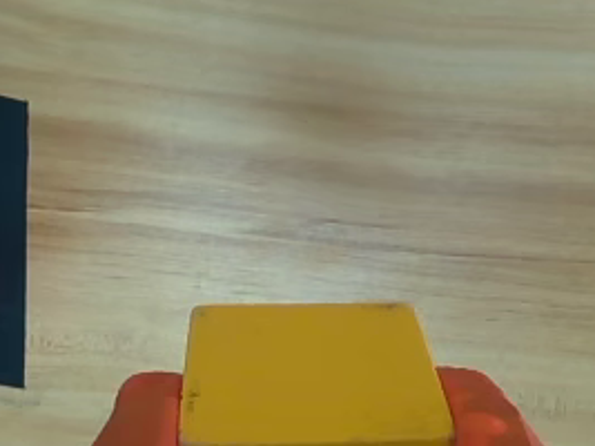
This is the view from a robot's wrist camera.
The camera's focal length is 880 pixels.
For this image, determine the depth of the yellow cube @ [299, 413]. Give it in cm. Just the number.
12.7
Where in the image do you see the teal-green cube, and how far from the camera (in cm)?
not visible
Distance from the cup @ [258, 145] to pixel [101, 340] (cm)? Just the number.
not in view
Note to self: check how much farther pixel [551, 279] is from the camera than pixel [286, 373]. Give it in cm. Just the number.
16.2
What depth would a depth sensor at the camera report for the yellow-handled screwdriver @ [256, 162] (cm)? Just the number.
no yellow-handled screwdriver visible
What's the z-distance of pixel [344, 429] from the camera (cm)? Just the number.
12.3
